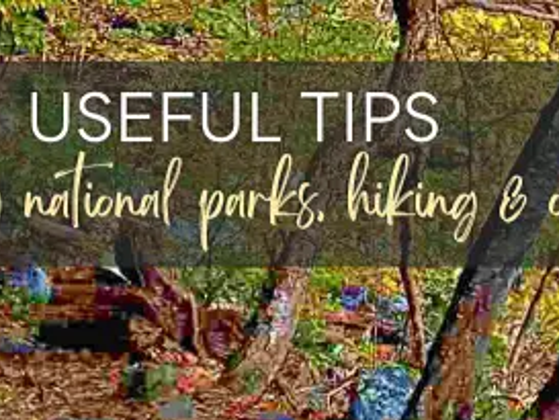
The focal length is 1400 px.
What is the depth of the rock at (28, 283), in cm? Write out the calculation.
Endpoints: (7, 283), (51, 283)
Actual span ≈ 27.1 cm
Span in pixels = 51 − 7 = 44 px
Depth = focal length × actual span / span in pixels = 1400 × 27.1 / 44 = 862.3 cm
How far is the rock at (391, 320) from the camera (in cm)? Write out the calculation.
Endpoints: (393, 296), (393, 345)
Actual span ≈ 29.4 cm
Span in pixels = 345 − 296 = 49 px
Depth = focal length × actual span / span in pixels = 1400 × 29.4 / 49 = 840.0 cm
